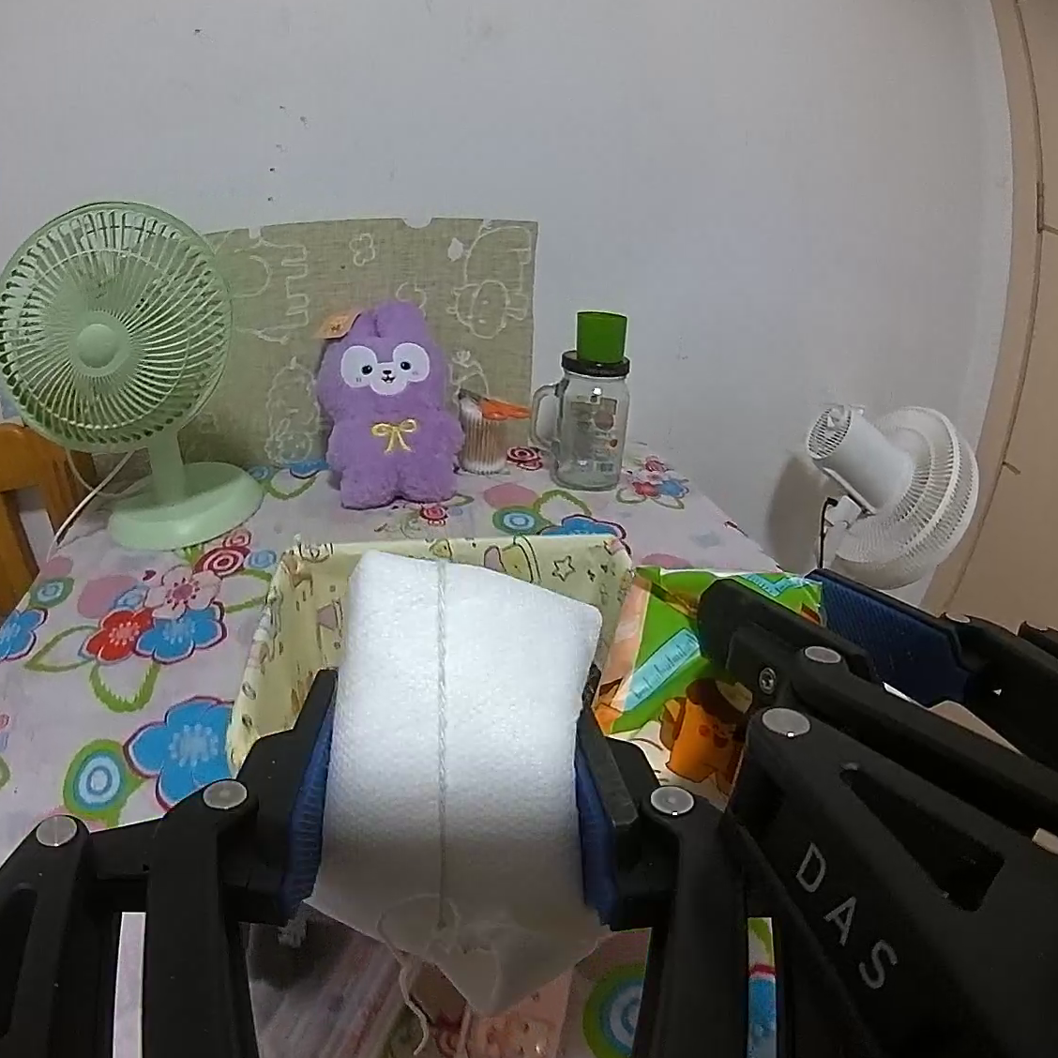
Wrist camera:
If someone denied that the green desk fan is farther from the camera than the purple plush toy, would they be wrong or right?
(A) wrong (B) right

(B)

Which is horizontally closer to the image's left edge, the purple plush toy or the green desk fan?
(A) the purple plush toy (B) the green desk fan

(B)

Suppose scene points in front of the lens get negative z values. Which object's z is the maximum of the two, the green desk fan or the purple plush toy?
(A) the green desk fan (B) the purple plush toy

(A)

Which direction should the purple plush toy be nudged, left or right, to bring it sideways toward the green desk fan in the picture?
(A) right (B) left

(B)

